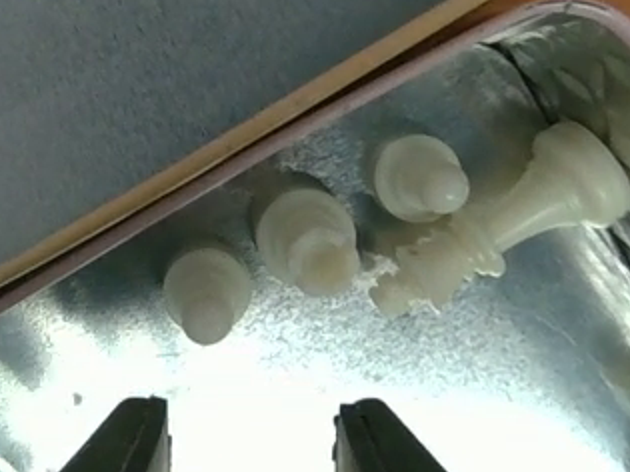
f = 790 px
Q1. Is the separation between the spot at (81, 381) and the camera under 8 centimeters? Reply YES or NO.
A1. NO

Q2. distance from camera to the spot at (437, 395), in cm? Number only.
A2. 15.6

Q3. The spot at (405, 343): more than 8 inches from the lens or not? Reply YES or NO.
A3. NO

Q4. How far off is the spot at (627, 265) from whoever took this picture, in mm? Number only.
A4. 157

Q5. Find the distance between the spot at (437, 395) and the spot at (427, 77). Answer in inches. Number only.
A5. 2.4

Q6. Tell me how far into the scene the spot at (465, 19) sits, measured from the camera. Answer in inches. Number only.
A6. 4.0

